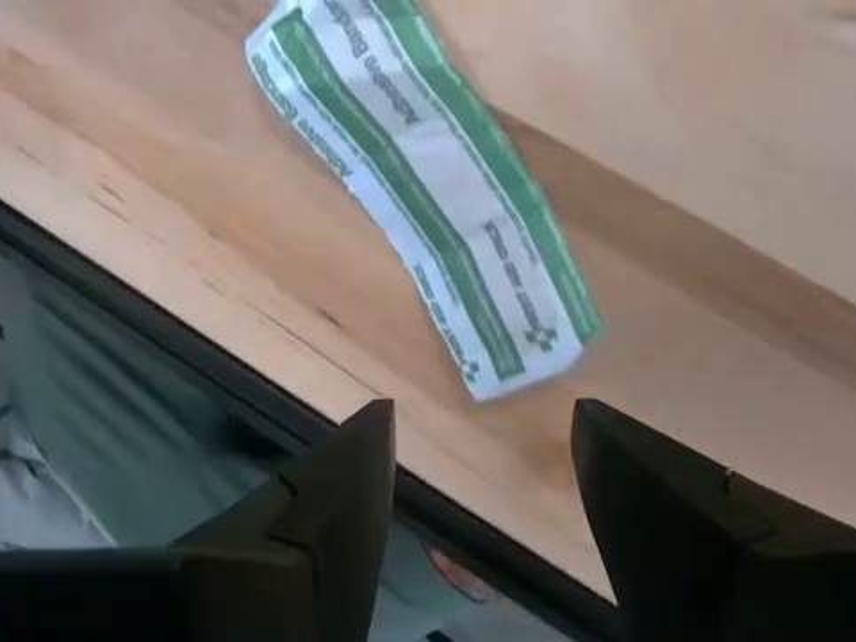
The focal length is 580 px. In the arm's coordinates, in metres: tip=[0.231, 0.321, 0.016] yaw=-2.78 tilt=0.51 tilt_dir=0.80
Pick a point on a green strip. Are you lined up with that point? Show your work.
Green strip: pixel (293, 32)
Where the gripper would land: (530, 358)
Error right in the image ≈ -0.053 m
Error up in the image ≈ 0.061 m
Image right, in the arm's axes = (cos(yaw), sin(yaw)) = (cos(-2.78), sin(-2.78)) = (-0.935, -0.354)
Image up, in the arm's axes = (-sin(yaw), cos(yaw)) = (0.354, -0.935)
Move = error right * image right + error up * image up = -0.053 * (-0.935, -0.354) + 0.061 * (0.354, -0.935) = (0.071, -0.038) m
Goal = tip + move = (0.231, 0.321) + (0.071, -0.038) = (0.302, 0.283) m
Distance to move = sqrt(0.071^2 + (-0.038)^2) = 0.081 m
Lined up (within 0.02 m)? 0.081 >= 0.02, so no
